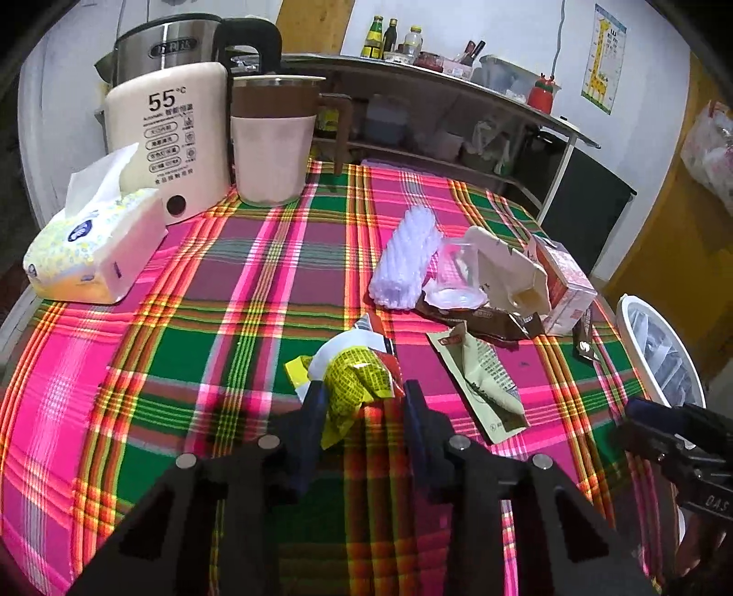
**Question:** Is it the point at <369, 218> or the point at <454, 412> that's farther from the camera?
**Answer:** point at <369, 218>

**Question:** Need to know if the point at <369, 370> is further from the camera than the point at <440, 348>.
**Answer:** no

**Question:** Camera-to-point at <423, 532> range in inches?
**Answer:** 3.7

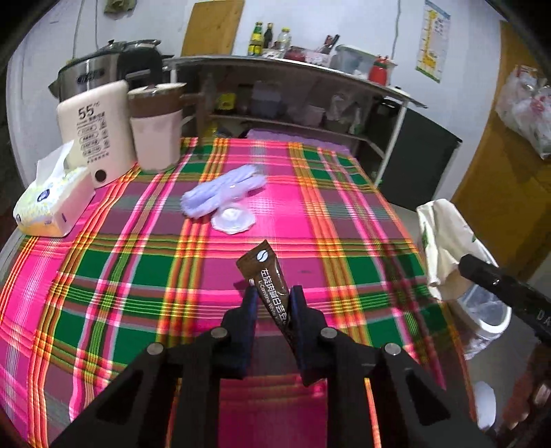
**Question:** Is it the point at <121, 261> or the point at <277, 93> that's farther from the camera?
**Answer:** point at <277, 93>

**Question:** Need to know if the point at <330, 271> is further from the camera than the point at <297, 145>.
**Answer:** no

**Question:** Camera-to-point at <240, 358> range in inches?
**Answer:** 2.8

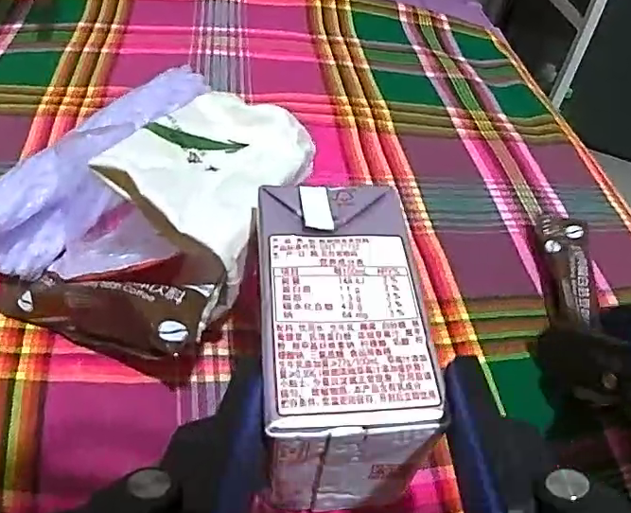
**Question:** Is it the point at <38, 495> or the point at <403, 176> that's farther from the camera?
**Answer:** point at <403, 176>

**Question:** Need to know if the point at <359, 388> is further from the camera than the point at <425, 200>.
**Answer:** no

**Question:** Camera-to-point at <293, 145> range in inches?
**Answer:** 7.5

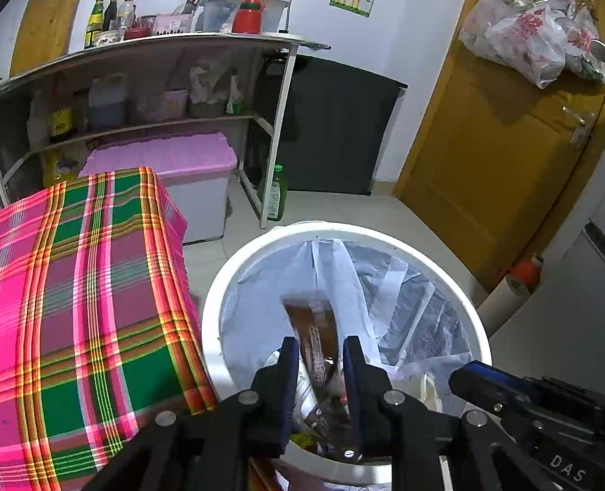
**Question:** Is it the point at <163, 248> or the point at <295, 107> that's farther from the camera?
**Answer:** point at <295, 107>

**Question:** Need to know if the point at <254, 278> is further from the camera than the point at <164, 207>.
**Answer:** no

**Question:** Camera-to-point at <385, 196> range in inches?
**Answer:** 61.4

